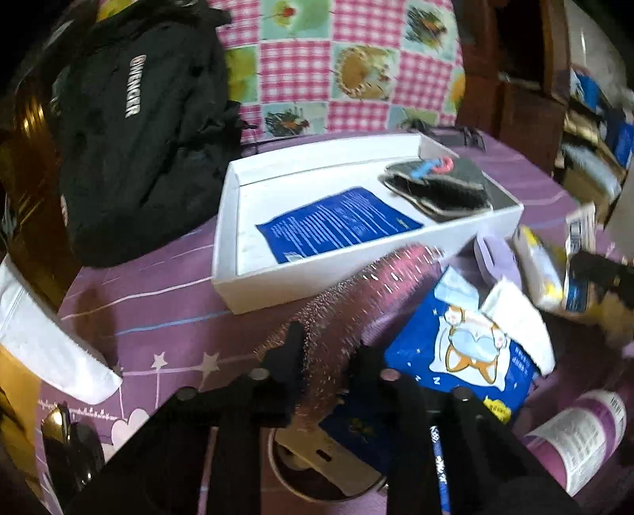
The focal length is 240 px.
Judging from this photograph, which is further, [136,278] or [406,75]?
[406,75]

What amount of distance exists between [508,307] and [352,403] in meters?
0.108

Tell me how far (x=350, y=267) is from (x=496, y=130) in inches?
24.30

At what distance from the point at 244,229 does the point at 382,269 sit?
0.150m

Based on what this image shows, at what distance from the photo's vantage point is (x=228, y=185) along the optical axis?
22.9cm

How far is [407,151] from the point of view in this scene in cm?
30.5

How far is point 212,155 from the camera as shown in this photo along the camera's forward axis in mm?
242

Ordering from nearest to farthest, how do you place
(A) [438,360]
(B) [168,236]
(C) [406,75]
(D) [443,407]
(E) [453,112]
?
(D) [443,407]
(A) [438,360]
(B) [168,236]
(C) [406,75]
(E) [453,112]

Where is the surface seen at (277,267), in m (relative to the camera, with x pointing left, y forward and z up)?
(0.027, 0.143, -0.001)

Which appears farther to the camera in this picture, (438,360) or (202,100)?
(202,100)

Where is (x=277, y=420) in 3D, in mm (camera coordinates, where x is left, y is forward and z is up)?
(14, 64, -48)

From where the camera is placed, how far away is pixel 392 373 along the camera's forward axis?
76mm

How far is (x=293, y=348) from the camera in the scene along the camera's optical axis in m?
0.095

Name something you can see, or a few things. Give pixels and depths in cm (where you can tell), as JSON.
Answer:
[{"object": "purple label", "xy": [583, 440]}, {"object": "black backpack", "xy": [134, 131], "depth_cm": 17.9}, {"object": "glittery pink pouch", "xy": [356, 293], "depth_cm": 12.5}, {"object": "blue sheet", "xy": [337, 223], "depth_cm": 21.4}, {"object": "white tray", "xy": [277, 285], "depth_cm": 15.4}]

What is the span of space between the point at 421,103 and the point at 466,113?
0.134 meters

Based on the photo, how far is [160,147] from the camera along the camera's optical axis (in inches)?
7.44

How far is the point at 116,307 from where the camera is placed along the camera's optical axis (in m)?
0.187

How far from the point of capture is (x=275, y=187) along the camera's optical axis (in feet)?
0.909
